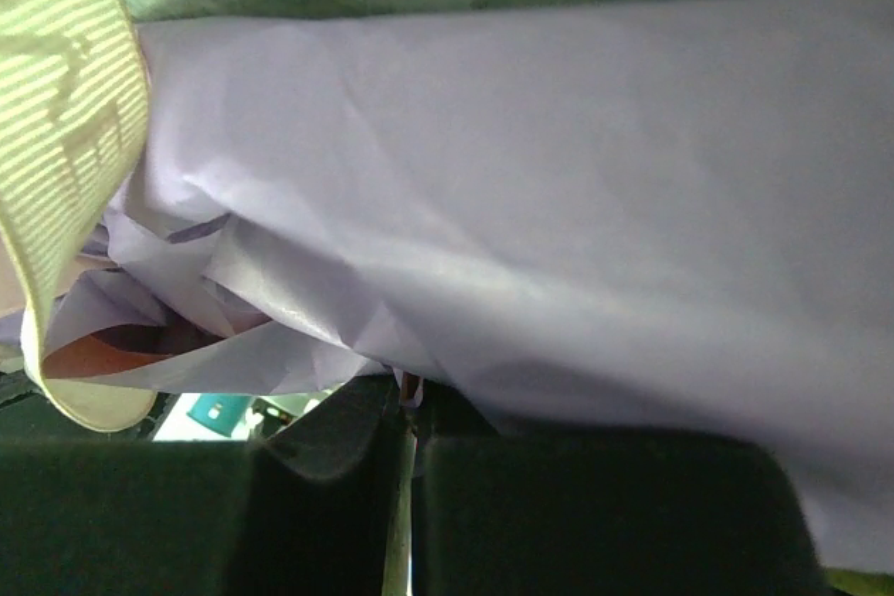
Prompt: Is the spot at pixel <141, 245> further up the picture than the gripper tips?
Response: Yes.

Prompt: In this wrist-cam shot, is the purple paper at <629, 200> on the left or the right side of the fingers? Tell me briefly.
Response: From the hand's current position, the purple paper at <629, 200> is to the right.

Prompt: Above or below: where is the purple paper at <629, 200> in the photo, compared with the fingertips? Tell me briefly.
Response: In the photo, the purple paper at <629, 200> is above the fingertips.

